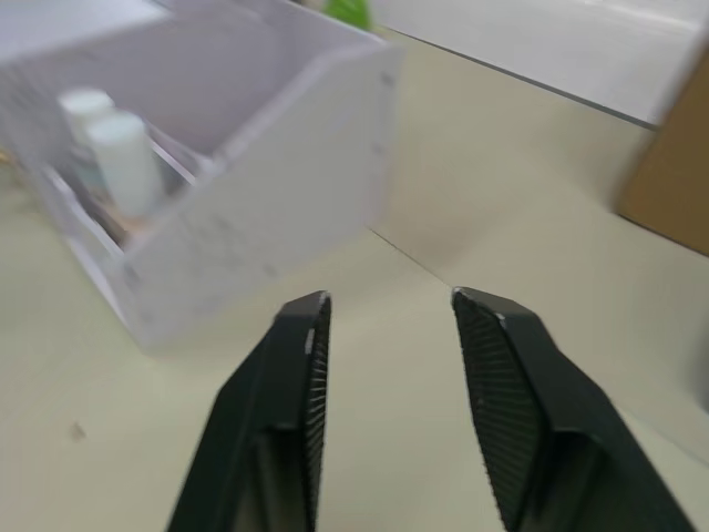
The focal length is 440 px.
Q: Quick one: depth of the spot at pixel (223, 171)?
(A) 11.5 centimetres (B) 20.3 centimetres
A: B
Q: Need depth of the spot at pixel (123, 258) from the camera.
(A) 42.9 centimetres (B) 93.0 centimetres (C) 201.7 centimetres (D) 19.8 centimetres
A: D
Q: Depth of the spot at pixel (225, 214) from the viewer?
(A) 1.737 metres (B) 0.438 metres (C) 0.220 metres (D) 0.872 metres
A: C
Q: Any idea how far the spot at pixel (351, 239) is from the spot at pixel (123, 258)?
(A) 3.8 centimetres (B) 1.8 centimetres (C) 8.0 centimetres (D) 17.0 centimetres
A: D
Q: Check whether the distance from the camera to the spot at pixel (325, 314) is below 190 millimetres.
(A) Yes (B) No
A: A
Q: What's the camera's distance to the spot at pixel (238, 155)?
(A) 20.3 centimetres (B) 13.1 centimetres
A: A
